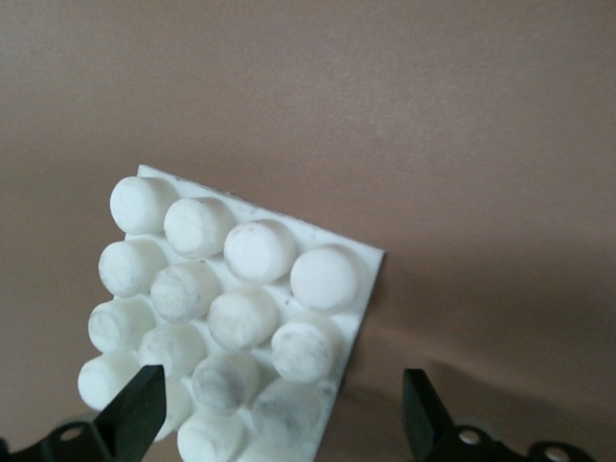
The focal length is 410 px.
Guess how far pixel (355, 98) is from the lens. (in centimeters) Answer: approx. 16.7 centimeters
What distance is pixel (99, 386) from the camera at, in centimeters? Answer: approx. 19.0 centimeters
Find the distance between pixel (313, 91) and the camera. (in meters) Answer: approx. 0.173 meters
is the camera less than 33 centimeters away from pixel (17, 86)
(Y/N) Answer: Y
